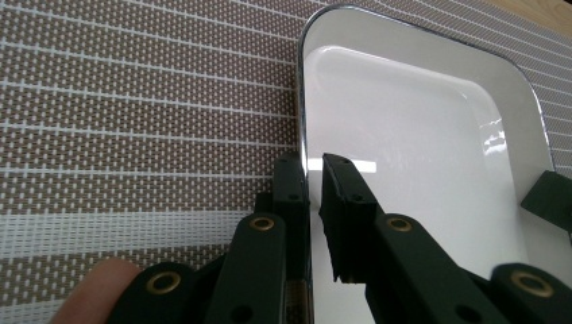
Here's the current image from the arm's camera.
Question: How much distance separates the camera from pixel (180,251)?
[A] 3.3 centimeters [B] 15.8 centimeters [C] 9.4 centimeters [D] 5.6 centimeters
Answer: C

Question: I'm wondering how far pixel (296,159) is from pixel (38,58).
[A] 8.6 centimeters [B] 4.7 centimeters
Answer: A

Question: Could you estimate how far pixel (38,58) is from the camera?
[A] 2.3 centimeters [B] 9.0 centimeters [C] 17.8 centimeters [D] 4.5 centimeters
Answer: B

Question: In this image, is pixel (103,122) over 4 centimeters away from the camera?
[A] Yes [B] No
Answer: A

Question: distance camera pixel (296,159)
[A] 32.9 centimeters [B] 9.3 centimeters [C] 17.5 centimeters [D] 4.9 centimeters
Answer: B

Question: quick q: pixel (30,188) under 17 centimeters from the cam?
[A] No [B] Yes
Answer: B

